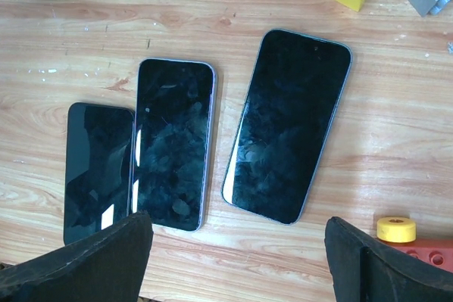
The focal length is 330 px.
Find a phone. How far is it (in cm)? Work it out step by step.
Position in the image: (303, 64)
Edge pixels: (261, 215), (310, 37)
Apparent size = √((310 - 261)² + (215 - 37)²) = 185 px
True size ≈ 14.5 cm
Depth = focal length · true size / apparent size = 330 · 14.5 / 185 = 25.9 cm
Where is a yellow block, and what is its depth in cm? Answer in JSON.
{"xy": [396, 227], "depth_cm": 23.4}
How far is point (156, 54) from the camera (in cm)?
28.2
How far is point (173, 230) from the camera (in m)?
0.304
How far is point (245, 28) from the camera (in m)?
0.262
